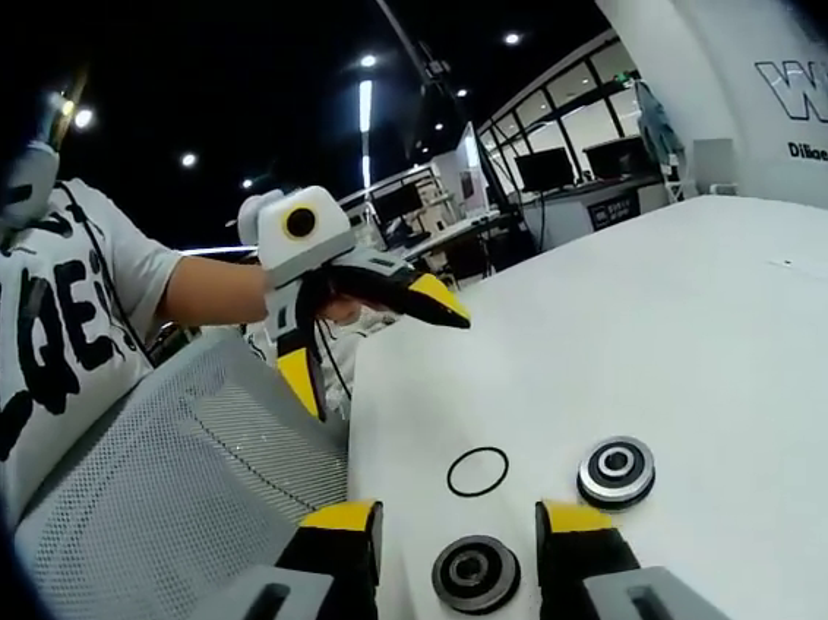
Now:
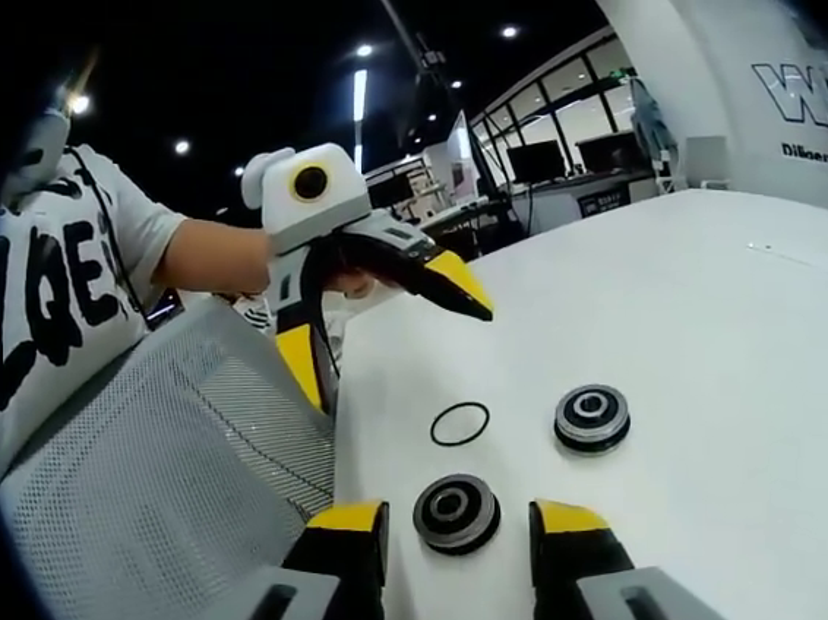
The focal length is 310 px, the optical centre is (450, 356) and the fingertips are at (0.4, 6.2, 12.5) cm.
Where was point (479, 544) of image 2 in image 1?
[500, 605]
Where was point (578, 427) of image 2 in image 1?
[602, 486]
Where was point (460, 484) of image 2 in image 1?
[479, 547]
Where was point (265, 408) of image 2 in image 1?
[271, 436]
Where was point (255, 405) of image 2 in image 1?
[261, 434]
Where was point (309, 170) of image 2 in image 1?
[298, 211]
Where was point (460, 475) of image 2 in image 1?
[479, 537]
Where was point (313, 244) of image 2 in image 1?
[305, 277]
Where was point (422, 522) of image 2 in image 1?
[441, 585]
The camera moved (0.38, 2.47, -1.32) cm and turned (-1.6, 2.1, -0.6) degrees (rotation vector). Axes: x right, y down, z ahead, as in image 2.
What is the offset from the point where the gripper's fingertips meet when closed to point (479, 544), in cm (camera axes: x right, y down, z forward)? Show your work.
Same point in image 1: (500, 605)
Lens distortion: too large to triangulate
Depth ≈ 12.5 cm
Right of the camera ≈ 1.4 cm
Down from the camera ≈ 8.8 cm
Offset = (right, down, depth) - fingertips = (1.4, 8.8, 12.5) - (0.4, 6.2, 12.5) = (1.0, 2.6, 0.0) cm
Between the fingers? no
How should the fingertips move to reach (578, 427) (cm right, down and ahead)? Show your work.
Same point in image 1: (602, 486)
Lens distortion: too large to triangulate
Depth ≈ 15.0 cm
Right of the camera ≈ 6.7 cm
Down from the camera ≈ 3.8 cm
Offset = (right, down, depth) - fingertips = (6.7, 3.8, 15.0) - (0.4, 6.2, 12.5) = (6.3, -2.4, 2.5) cm
Between the fingers? no
